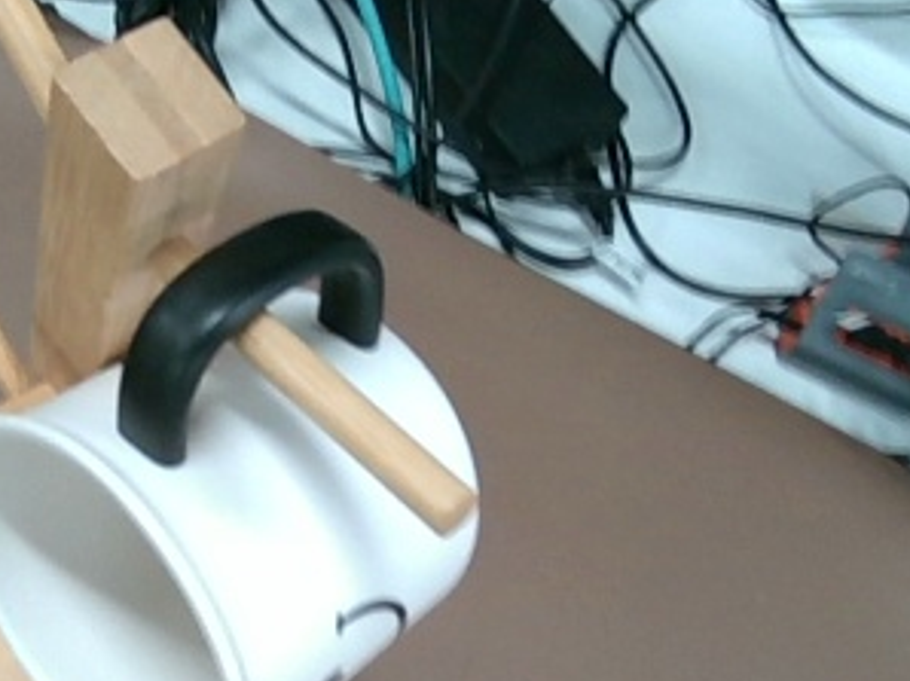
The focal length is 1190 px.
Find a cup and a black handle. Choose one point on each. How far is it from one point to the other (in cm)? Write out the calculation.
Cup: at (187, 563), depth: about 21.7 cm
Black handle: at (297, 248), depth: about 22.2 cm
Difference in the image plane: about 6.2 cm
Depth difference = 22.2 - 21.7 = 0.5 cm
Straight-line distance = sqrt(difference in the image plane^2 + depth difference^2) = sqrt(6.2^2 + 0.5^2) = 6.2 cm
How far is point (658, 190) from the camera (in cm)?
67.3
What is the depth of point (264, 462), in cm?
23.5
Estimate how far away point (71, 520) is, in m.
0.28
